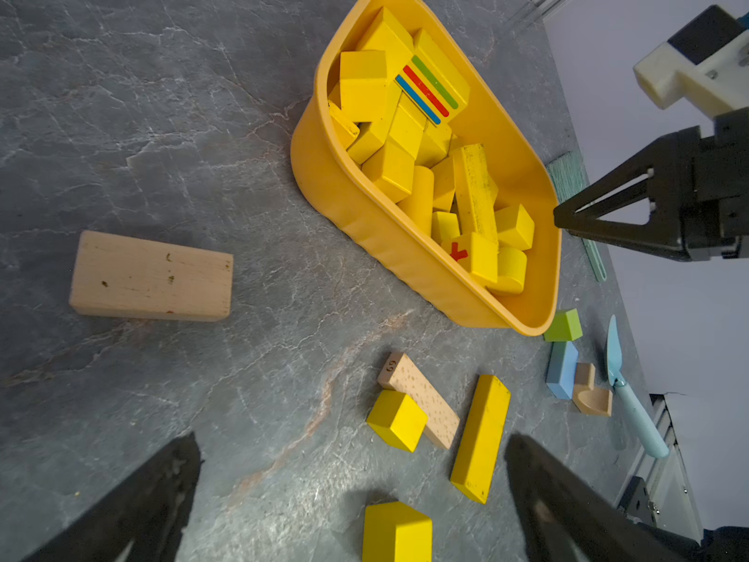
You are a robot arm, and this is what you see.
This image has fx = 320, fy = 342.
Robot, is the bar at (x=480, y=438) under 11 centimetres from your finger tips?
no
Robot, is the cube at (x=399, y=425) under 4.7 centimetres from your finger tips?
no
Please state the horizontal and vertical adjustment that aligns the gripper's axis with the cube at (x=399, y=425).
3.5 centimetres to the right and 8.1 centimetres down
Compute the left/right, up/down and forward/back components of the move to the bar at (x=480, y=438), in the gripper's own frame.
11.1 centimetres to the right, 13.6 centimetres down and 11.0 centimetres forward
